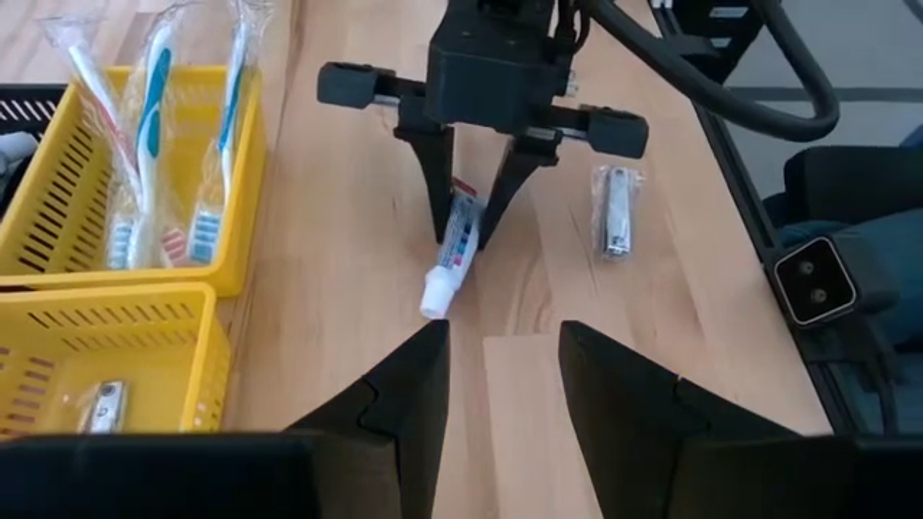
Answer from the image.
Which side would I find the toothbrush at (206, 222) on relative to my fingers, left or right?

left

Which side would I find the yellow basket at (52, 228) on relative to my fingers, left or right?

left

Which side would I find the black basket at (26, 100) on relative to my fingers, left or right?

left

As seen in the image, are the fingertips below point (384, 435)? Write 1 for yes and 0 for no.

0

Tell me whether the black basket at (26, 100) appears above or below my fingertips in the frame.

above

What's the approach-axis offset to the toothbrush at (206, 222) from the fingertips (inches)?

about 6.2 in

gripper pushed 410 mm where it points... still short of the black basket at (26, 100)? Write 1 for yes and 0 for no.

0

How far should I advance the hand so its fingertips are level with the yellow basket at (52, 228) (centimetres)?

about 15.0 cm

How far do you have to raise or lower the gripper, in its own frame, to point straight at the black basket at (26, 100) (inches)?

up: 2.1 in

